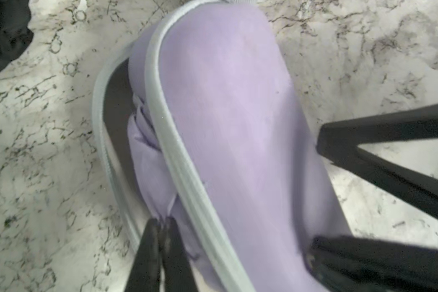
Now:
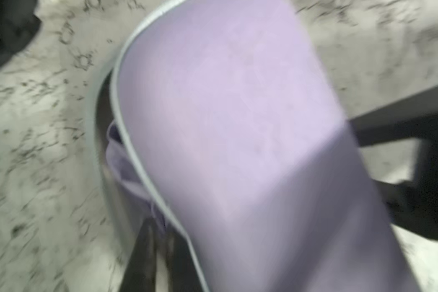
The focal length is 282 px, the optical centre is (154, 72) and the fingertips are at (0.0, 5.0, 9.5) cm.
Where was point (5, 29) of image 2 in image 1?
[2, 39]
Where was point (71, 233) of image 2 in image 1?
[59, 223]
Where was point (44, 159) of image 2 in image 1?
[34, 157]
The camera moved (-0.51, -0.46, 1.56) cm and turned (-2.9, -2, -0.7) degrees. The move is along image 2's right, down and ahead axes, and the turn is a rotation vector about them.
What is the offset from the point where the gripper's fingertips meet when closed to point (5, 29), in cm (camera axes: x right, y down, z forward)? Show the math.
In image 1: (2, 39)
Lens distortion: small
Without the rotation = (2, 39) rotated by (2.9, 2, 0.7) degrees = (14, 23)
Disparity in x = 14 - 5 = 9 px, too small to triangulate
Estimated depth: about 8.9 cm
Right of the camera = (x - centre x) * depth / focal length = (5 - 154) * 8.9 / 282 = -4.7 cm
Down from the camera = (y - centre y) * depth / focal length = (29 - 72) * 8.9 / 282 = -1.4 cm
From the fingertips = (right, down, depth) - fingertips = (-4.7, -1.4, 8.9) - (0.0, 5.0, 9.5) = (-4.7, -6.4, -0.6) cm
Between the fingers? no
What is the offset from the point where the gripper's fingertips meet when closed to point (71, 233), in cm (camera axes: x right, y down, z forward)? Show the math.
In image 1: (59, 223)
Lens distortion: small
Without the rotation = (59, 223) rotated by (2.9, 2, 0.7) degrees = (70, 203)
Disparity in y = 203 - 233 = -30 px
Pixels from centre = 203 - 72 = 131 px
Depth = (focal length * move down - pixels from centre * move ahead) / disparity = (282 * (-0.46) - 131 * 1.56) / (-30) = (-129.72 - 204.36) / (-30) = -334.08 / (-30) = 11.1 cm
Right of the camera: about -3.3 cm
Down from the camera: about 5.9 cm
From the fingertips = (right, down, depth) - fingertips = (-3.3, 5.9, 11.1) - (0.0, 5.0, 9.5) = (-3.3, 0.9, 1.6) cm
Between the fingers? maybe
